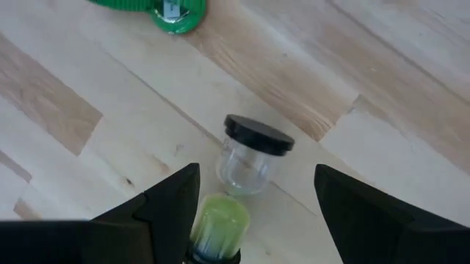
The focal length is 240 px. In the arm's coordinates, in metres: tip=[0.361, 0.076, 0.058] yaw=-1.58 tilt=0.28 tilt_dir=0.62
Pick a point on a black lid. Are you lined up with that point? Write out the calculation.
Black lid: pixel (260, 136)
Where the gripper would land: (263, 154)
Offset right in the image ~ -0.001 m
Offset up in the image ~ 0.013 m
Image right, in the arm's axes = (cos(yaw), sin(yaw)) = (cos(-1.58), sin(-1.58)) = (-0.009, -1.000)
Image up, in the arm's axes = (-sin(yaw), cos(yaw)) = (1.000, -0.009)
Move = offset right * image right + offset up * image up = -0.001 * (-0.009, -1.000) + 0.013 * (1.000, -0.009) = (0.013, 0.001) m
Target = tip + move = (0.361, 0.076) + (0.013, 0.001) = (0.374, 0.077) m
Distance to move = sqrt(0.013**2 + 0.001**2) = 0.013 m
Lined up (within 0.02 m)? 0.013 < 0.02, so yes
